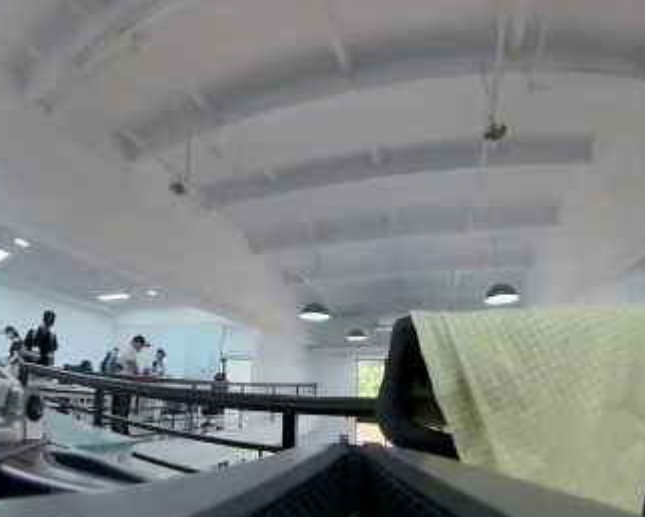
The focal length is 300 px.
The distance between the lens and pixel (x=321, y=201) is 4.51 m.
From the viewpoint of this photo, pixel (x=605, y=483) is 0.10 m away.
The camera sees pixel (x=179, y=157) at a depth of 3.70 m.
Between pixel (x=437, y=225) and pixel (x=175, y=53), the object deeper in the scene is pixel (x=437, y=225).
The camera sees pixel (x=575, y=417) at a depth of 0.13 m.
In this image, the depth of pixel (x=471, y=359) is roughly 0.19 m.
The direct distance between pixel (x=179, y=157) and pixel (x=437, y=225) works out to 3.81 m.
